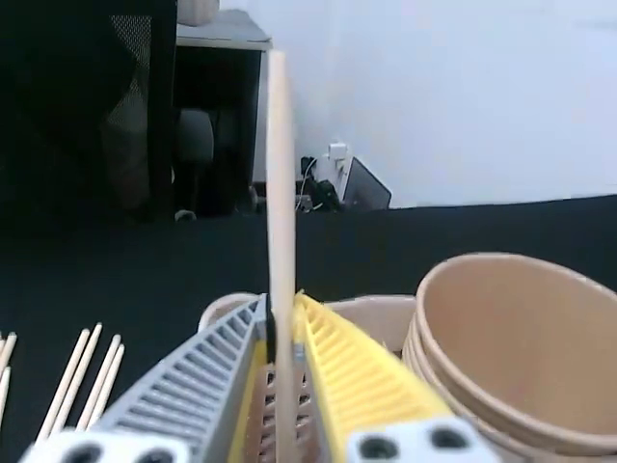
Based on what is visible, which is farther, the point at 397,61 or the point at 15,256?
the point at 397,61

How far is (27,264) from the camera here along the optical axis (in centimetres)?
40.2

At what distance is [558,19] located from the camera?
766 mm

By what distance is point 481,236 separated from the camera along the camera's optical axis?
1.737ft

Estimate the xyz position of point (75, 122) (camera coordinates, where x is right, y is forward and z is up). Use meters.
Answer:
(-0.291, 0.577, 0.135)

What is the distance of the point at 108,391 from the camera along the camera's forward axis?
307mm

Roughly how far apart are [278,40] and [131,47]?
1.171 m

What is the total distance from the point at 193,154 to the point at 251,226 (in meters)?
0.418

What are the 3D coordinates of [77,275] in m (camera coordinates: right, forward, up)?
(-0.199, 0.397, -0.044)

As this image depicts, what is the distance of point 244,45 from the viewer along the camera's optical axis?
1488mm

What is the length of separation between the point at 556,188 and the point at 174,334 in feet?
2.441

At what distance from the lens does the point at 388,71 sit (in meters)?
1.284

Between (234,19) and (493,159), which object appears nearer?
(493,159)

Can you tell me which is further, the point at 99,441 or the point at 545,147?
the point at 545,147

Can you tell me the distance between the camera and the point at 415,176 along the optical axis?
3.983ft

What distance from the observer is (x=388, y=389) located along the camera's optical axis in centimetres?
9.2

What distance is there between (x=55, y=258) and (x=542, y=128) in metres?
0.823
